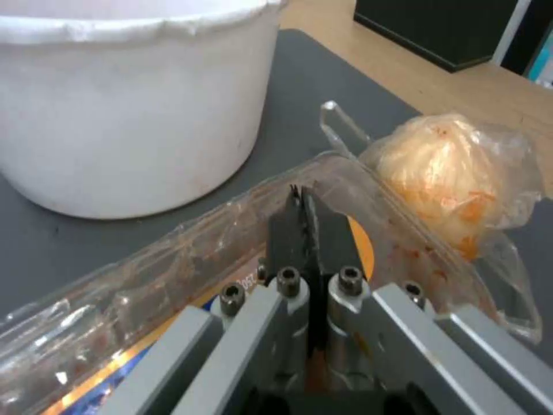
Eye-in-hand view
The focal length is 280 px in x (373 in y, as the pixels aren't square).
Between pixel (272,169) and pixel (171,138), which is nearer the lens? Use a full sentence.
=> Of pixel (171,138) and pixel (272,169), nearest the camera position is pixel (171,138).
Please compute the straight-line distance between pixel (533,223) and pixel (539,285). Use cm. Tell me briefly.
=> Pixel (533,223) and pixel (539,285) are 5.1 cm apart.
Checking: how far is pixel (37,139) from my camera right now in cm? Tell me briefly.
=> Judging by eye, pixel (37,139) is 13.9 cm from the camera.
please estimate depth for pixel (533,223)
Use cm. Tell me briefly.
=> The range from the camera to pixel (533,223) is 20.5 cm.
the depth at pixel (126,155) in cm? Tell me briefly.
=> Along the camera's viewing axis, pixel (126,155) is 14.9 cm out.
